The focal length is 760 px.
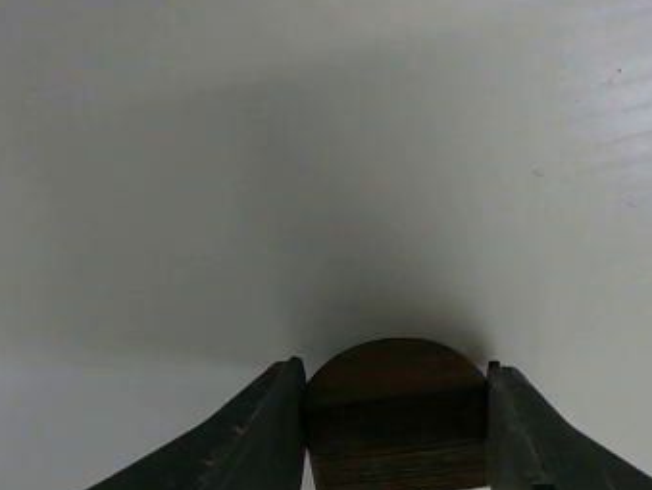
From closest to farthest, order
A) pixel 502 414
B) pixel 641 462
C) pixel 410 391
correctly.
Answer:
pixel 502 414 < pixel 410 391 < pixel 641 462

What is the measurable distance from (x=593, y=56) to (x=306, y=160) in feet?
0.164

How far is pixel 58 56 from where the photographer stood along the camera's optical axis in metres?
0.125

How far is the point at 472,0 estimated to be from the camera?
11.4 centimetres

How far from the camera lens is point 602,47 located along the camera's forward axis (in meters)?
0.115

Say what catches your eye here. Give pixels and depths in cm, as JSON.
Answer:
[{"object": "dark round-topped block", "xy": [397, 441], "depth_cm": 14.3}]

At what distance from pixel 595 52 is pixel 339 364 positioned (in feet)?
0.242

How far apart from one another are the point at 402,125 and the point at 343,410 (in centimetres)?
5.3

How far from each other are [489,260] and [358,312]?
0.028 metres

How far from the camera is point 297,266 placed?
0.143m

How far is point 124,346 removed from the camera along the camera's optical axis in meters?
0.157

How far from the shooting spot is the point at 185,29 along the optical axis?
4.76 inches

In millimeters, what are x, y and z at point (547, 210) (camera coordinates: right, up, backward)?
(40, 6, -132)

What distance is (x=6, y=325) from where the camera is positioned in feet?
0.514

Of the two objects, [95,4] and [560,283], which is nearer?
[95,4]

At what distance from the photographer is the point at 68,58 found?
125 millimetres

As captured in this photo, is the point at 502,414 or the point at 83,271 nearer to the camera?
the point at 502,414

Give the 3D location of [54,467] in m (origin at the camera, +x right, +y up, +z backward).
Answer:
(-0.062, -0.051, -0.179)
